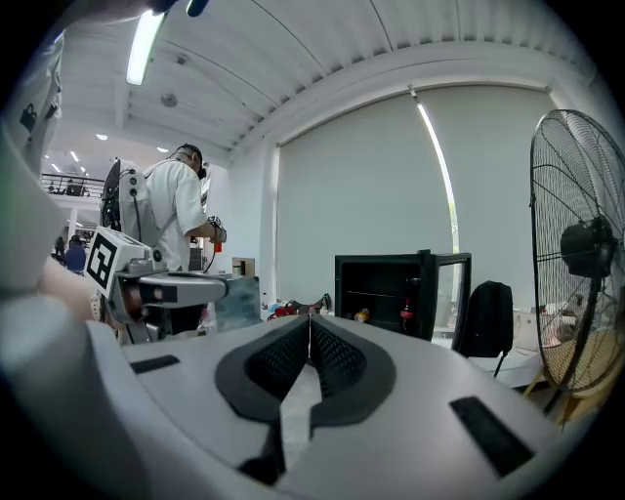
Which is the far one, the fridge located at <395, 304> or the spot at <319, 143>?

the spot at <319, 143>

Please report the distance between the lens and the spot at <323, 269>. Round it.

1.4 m

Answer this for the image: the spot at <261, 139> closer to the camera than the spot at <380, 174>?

nope

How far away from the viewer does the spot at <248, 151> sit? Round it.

2.0 m

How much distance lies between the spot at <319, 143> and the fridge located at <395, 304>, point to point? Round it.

1.7 m

